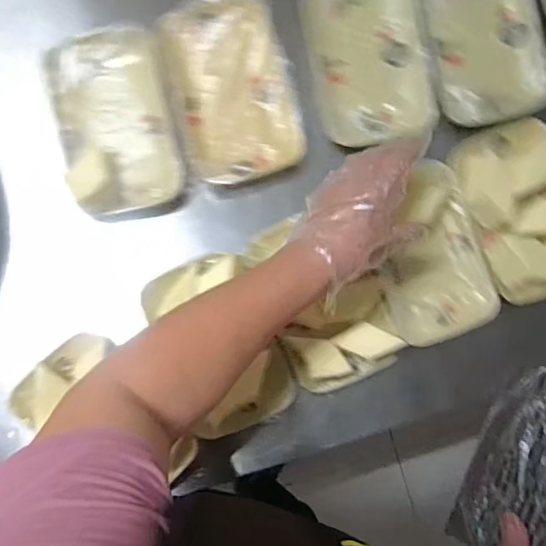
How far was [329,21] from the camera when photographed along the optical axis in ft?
2.086

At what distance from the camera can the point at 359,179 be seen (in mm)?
466

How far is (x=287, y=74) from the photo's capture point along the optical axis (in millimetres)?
609

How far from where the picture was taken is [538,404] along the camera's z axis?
19.22 inches

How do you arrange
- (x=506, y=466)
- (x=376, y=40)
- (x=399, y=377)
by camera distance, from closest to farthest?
(x=506, y=466) < (x=399, y=377) < (x=376, y=40)

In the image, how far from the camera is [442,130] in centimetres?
62.4

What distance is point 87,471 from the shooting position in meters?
0.269

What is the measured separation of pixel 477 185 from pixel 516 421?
26.3 centimetres

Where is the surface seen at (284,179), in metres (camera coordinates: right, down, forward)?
(0.014, -0.100, 0.614)

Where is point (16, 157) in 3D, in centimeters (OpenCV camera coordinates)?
(-30.9, -13.1, 65.4)

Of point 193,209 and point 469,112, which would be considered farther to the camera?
point 193,209

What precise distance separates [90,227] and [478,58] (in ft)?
1.671

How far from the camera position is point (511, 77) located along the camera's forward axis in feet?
2.075

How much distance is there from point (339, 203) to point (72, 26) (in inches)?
16.03

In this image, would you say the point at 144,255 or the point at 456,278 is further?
the point at 144,255

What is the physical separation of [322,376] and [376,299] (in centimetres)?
10.0

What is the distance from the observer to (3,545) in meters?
0.215

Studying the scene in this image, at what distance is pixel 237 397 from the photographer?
54.8 cm

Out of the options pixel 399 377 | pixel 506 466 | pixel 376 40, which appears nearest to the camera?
pixel 506 466

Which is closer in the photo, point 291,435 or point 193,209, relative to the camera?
point 291,435

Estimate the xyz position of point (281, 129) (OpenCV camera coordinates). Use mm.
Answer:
(10, -149, 598)

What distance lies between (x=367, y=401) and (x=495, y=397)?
138 millimetres

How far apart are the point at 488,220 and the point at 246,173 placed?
274 mm
